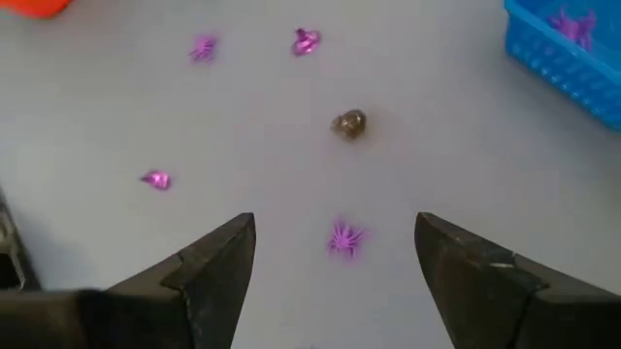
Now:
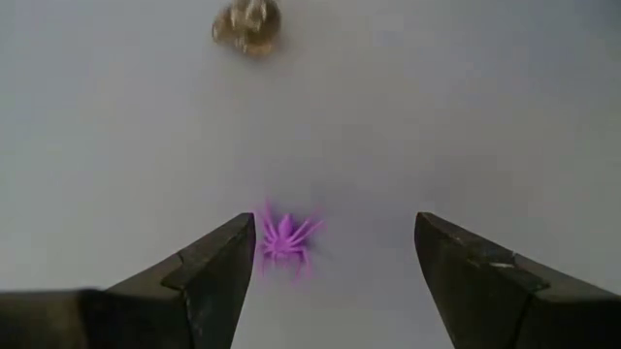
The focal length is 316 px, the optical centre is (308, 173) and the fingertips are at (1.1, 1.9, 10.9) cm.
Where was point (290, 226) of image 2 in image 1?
[349, 232]
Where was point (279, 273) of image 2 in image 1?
[336, 259]
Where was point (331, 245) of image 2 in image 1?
[375, 247]
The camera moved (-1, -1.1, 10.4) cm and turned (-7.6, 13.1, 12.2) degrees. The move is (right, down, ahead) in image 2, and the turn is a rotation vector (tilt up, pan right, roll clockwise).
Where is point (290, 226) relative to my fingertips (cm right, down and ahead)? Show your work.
In image 1: (349, 232)
Lens distortion: small
With the camera's turn undone = (349, 232) rotated by (7.6, -13.1, -12.2) degrees = (284, 187)
Disparity in y = 187 - 226 = -39 px
Pixels from centre = 187 - 173 = 14 px
Depth = (focal length · move down - pixels from centre · move ahead) / disparity = (316 · (-1.1) - 14 · 10.4) / (-39) = (-347.6 - 145.6) / (-39) = -493.2 / (-39) = 12.6 cm
Right of the camera = (x - centre x) · depth / focal length = (290 - 308) · 12.6 / 316 = -0.7 cm
Down from the camera = (y - centre y) · depth / focal length = (226 - 173) · 12.6 / 316 = 2.1 cm
From the fingertips = (right, down, depth) - fingertips = (-0.7, 2.1, 12.6) - (1.1, 1.9, 10.9) = (-1.8, 0.2, 1.7) cm
Would closing now pinch that exact spot? no
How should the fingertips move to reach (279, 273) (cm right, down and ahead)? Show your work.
In image 1: (336, 259)
Lens distortion: small
With the camera's turn undone = (336, 259) rotated by (7.6, -13.1, -12.2) degrees = (277, 215)
Disparity in y = 215 - 273 = -58 px
Pixels from centre = 215 - 173 = 42 px
Depth = (focal length · move down - pixels from centre · move ahead) / disparity = (316 · (-1.1) - 42 · 10.4) / (-58) = (-347.6 - 436.8) / (-58) = -784.4 / (-58) = 13.5 cm
Right of the camera = (x - centre x) · depth / focal length = (279 - 308) · 13.5 / 316 = -1.2 cm
Down from the camera = (y - centre y) · depth / focal length = (273 - 173) · 13.5 / 316 = 4.3 cm
From the fingertips = (right, down, depth) - fingertips = (-1.2, 4.3, 13.5) - (1.1, 1.9, 10.9) = (-2.3, 2.4, 2.6) cm
Would closing now pinch that exact spot? no
